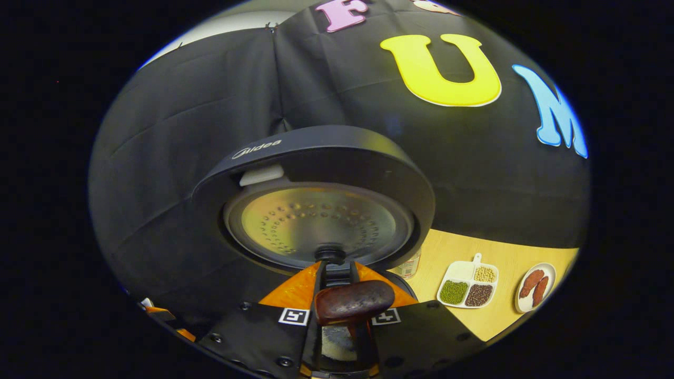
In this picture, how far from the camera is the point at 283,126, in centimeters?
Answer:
80.7
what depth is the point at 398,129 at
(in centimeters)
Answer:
52.9
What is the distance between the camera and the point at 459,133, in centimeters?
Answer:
40.6
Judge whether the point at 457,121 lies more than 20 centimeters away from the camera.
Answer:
yes
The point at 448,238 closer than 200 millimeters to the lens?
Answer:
no
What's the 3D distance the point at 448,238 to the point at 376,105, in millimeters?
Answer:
579
